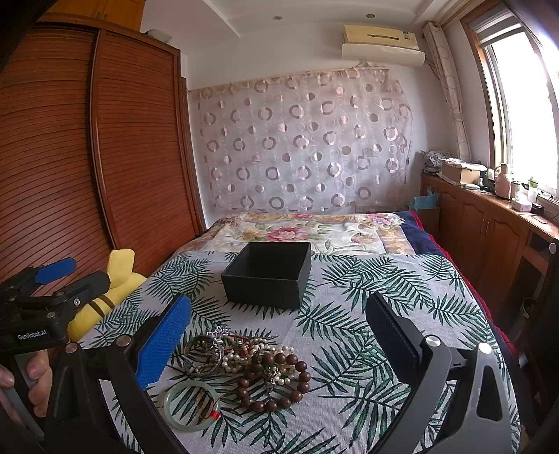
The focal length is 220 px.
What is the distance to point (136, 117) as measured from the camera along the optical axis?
0.831m

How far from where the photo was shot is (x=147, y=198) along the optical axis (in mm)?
1015

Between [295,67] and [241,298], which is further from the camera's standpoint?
[295,67]

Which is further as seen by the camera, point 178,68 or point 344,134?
point 344,134

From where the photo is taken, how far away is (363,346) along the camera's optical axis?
234 millimetres

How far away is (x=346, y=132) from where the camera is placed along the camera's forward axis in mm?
1871

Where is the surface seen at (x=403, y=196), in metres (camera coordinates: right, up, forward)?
(1.304, 0.413, 1.959)

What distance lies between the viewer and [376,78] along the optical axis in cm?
155.7

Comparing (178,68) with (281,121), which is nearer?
(178,68)

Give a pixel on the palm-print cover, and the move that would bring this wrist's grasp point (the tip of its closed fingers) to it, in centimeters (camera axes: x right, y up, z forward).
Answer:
(349, 300), offset (11.3, -6.8, 19.2)

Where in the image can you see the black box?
(267,276)

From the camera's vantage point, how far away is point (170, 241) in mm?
1212

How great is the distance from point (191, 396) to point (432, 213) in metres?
2.000

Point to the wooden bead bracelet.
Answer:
(274,381)

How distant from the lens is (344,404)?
0.165 metres

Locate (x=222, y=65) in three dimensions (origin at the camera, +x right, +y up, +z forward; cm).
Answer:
(-62.7, 190.1, 179.4)

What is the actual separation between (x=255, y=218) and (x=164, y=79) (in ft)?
3.992

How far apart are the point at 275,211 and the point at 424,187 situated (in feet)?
5.360

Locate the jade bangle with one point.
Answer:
[192, 405]

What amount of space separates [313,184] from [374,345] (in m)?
2.046

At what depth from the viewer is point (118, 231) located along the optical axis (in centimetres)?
80.8
